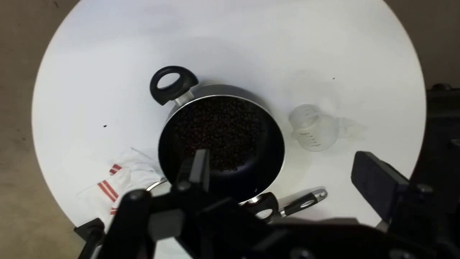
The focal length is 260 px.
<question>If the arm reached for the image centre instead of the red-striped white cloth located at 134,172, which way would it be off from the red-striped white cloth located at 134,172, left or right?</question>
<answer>right</answer>
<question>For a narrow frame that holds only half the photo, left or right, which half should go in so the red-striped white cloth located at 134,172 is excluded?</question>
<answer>right</answer>
